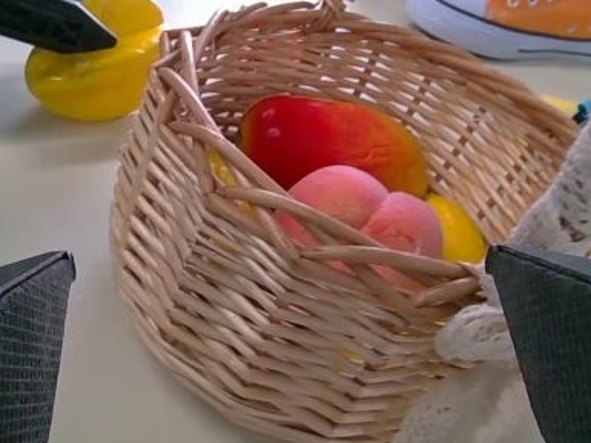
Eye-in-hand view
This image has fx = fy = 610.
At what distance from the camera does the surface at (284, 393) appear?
21.1cm

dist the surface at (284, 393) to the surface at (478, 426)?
6.4cm

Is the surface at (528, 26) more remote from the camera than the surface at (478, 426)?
yes

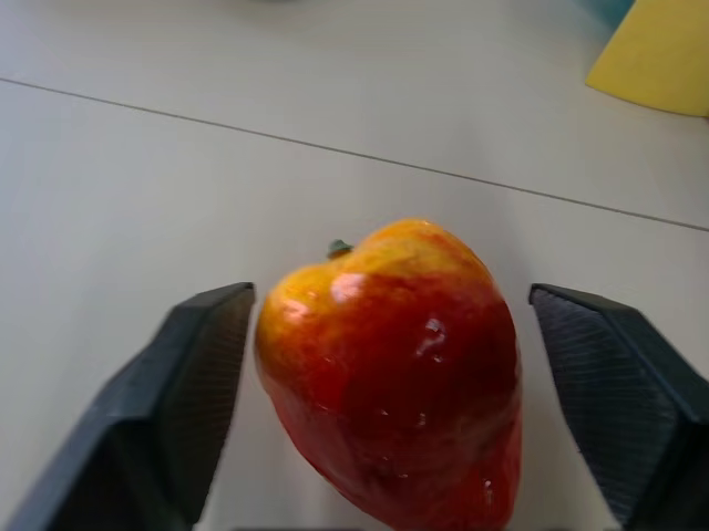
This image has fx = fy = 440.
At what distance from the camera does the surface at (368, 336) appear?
7.7cm

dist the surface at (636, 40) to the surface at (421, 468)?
22.1cm

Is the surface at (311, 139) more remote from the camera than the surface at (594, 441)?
yes

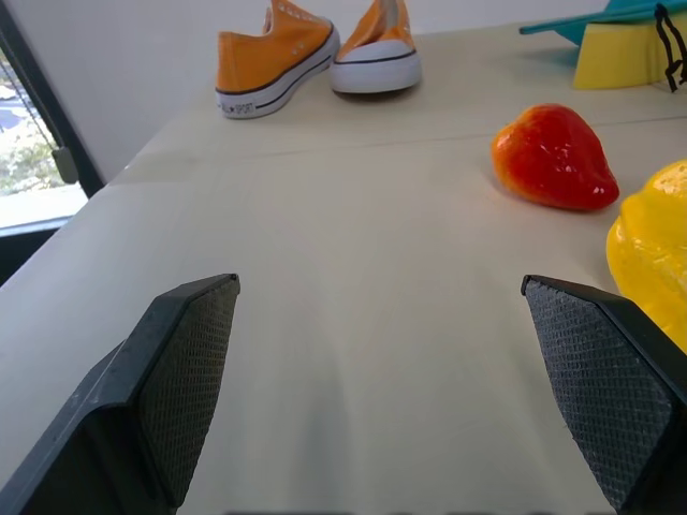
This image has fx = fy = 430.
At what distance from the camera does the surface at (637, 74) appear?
36.2cm

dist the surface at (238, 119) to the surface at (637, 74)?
37.5cm

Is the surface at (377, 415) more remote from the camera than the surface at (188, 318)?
yes

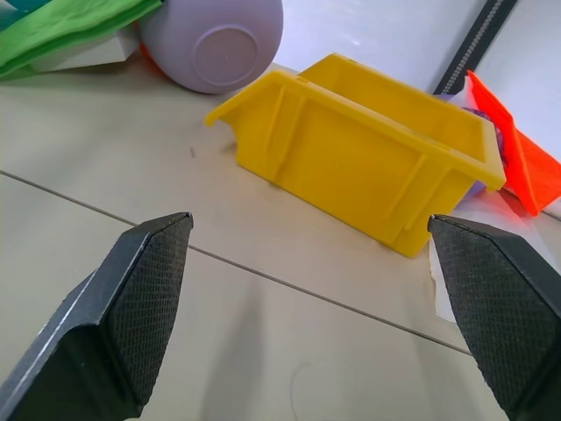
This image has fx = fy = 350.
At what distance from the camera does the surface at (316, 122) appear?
23.2cm

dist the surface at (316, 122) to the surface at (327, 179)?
4.1cm

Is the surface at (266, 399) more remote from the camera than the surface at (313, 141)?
no

